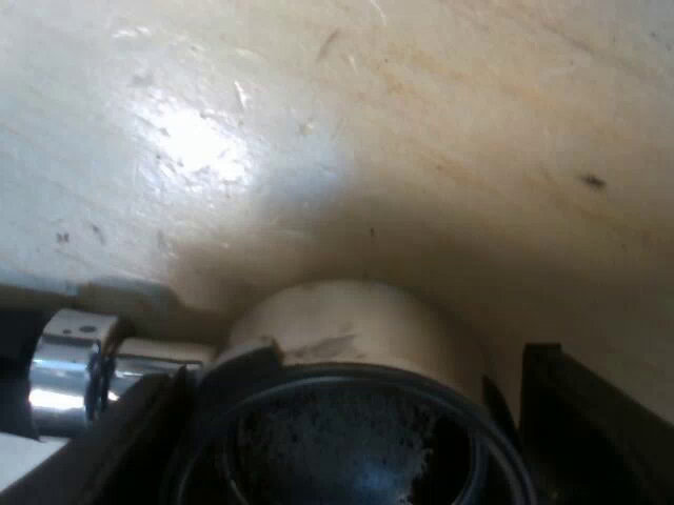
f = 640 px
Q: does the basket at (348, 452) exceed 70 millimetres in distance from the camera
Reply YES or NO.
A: YES.
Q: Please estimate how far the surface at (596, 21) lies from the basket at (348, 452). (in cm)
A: 8.5 centimetres.
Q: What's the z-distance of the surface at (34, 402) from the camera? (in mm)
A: 116 millimetres.
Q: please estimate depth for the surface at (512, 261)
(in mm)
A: 120 millimetres.
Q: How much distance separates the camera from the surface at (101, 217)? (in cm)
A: 12.4 centimetres.
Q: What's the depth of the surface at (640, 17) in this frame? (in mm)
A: 105 millimetres.
